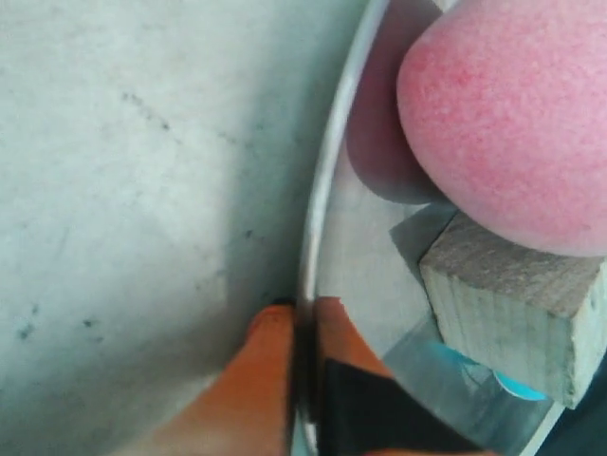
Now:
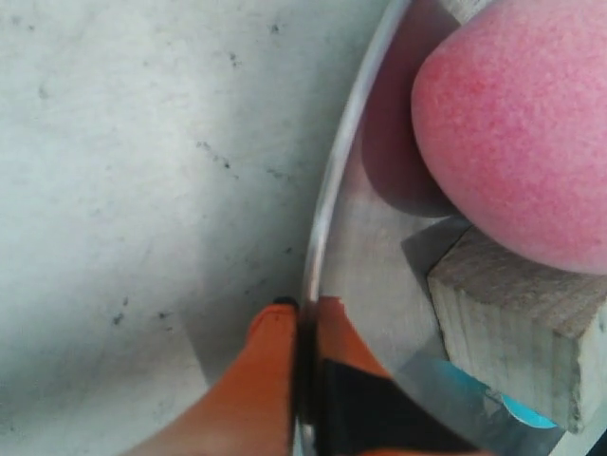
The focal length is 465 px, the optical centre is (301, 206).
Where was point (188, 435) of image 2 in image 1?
on the gripper
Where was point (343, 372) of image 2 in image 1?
on the gripper
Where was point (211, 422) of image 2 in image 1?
on the gripper
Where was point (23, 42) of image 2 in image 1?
out of view
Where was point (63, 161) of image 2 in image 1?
out of view
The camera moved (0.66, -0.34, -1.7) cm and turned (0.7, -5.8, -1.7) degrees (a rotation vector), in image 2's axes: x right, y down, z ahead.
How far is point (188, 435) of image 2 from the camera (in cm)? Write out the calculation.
In image 1: it moves with the camera, so can't triangulate
Estimated depth ≈ 6.2 cm
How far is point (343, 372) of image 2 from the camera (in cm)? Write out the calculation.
In image 1: it moves with the camera, so can't triangulate
Estimated depth ≈ 8.1 cm
